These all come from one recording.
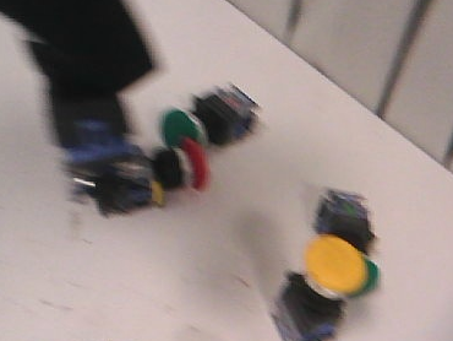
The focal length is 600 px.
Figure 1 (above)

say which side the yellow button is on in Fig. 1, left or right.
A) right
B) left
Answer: A
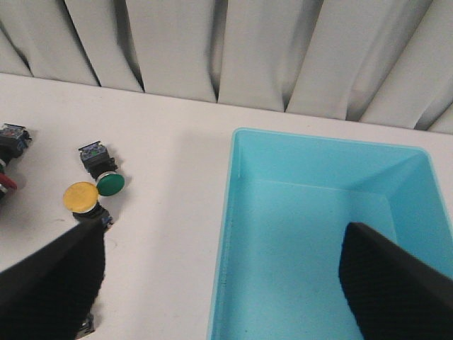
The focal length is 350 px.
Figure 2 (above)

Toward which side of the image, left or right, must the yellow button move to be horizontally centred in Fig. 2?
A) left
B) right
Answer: B
